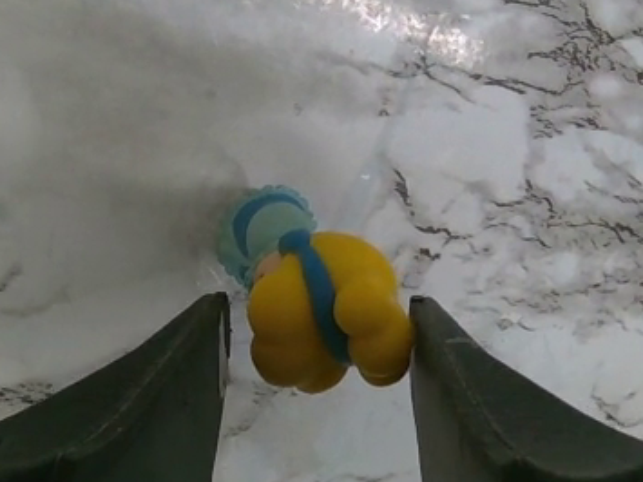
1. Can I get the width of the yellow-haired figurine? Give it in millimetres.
27 mm
